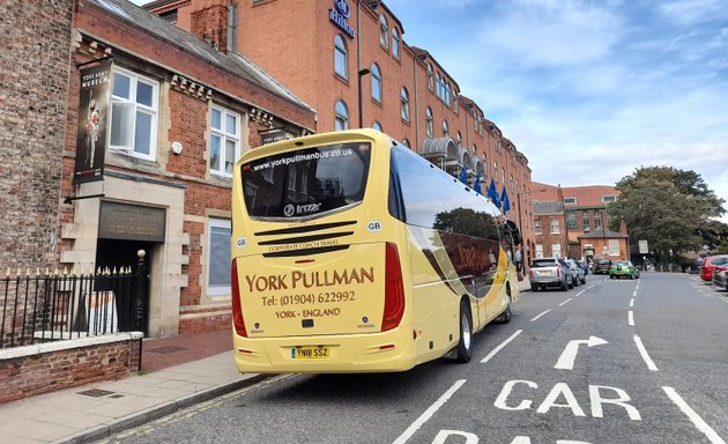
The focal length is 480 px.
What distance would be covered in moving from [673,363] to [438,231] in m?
4.58

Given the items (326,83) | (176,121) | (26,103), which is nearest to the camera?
(26,103)

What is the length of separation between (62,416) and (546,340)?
886 centimetres

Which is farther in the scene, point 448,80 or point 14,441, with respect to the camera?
point 448,80

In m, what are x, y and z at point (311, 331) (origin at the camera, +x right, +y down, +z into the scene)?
(-0.68, 1.41, 6.16)

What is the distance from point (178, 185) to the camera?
39.4 feet

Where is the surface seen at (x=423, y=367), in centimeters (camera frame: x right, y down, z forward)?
(103, 251, 823)

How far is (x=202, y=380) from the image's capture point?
724 centimetres

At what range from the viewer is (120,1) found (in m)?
15.3

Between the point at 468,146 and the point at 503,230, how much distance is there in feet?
89.1

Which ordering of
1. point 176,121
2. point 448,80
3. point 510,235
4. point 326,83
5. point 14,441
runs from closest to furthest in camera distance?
point 14,441, point 176,121, point 510,235, point 326,83, point 448,80

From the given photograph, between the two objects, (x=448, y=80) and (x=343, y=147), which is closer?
(x=343, y=147)

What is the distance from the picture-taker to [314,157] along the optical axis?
657 centimetres

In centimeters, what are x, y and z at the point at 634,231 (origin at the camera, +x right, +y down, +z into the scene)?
(4038, 146, 7100)

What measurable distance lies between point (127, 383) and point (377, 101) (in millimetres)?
19880

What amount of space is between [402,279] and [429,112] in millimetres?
27615

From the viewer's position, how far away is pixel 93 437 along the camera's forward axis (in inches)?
198

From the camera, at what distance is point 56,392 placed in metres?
6.43

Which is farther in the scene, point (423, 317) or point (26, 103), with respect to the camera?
point (26, 103)

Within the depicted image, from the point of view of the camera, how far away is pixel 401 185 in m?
6.46

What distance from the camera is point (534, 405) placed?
577 centimetres

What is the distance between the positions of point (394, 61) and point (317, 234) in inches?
896

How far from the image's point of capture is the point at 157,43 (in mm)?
11836
